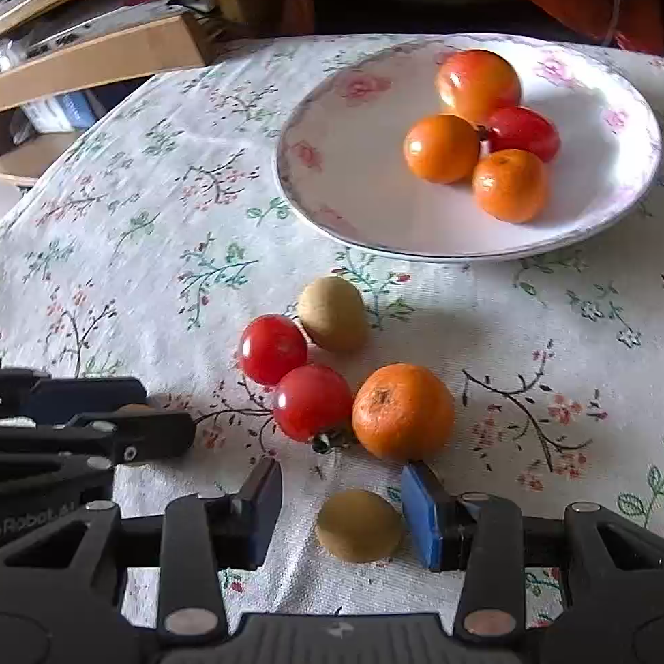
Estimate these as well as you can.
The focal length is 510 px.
To guard the red oblong tomato at (523,128) against a sideways collision with the orange at (401,417), on which side of the red oblong tomato at (523,128) should a bumper go, right or left?
Answer: Left.
Going straight to the red oblong tomato at (523,128) from the orange at (401,417), does the wrist move toward the image's left or right side?
Answer: Right.
Which of the red oblong tomato at (523,128) or the orange at (401,417) has the larger y coordinate if y increases upward in the image?
Answer: The red oblong tomato.
